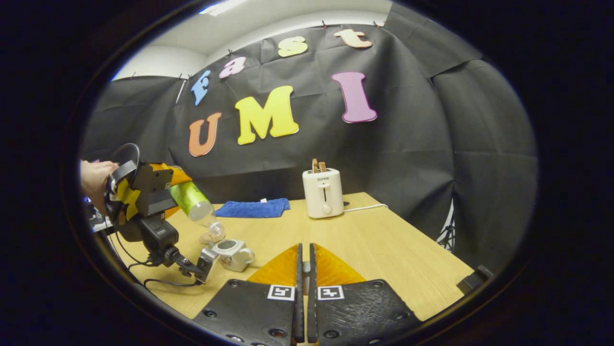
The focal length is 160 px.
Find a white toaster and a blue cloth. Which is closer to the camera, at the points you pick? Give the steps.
White toaster: pixel (320, 180), depth ≈ 48.6 cm
Blue cloth: pixel (235, 209), depth ≈ 66.5 cm
Depths: 48.6 < 66.5
Answer: white toaster
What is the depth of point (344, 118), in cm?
62.2
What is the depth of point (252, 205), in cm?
71.6
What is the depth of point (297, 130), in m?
0.706
